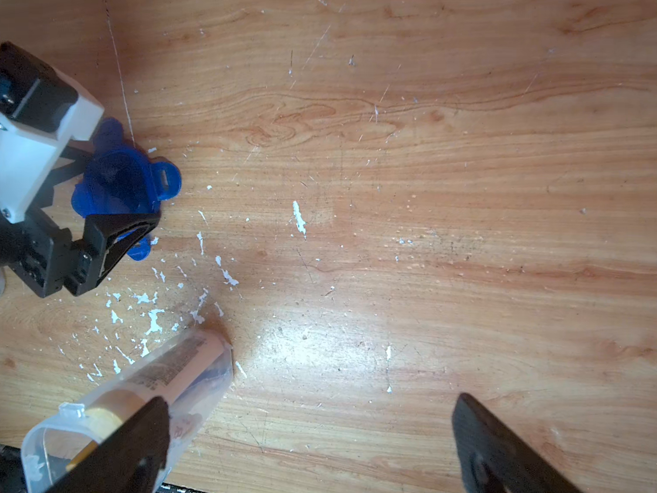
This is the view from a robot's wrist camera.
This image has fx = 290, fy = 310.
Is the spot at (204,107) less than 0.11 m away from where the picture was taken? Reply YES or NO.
NO

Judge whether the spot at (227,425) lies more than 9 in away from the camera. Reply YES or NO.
YES

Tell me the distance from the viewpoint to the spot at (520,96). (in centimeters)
22.3 cm

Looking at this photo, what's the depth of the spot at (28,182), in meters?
0.178 m

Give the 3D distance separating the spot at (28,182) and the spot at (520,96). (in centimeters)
34.5 cm

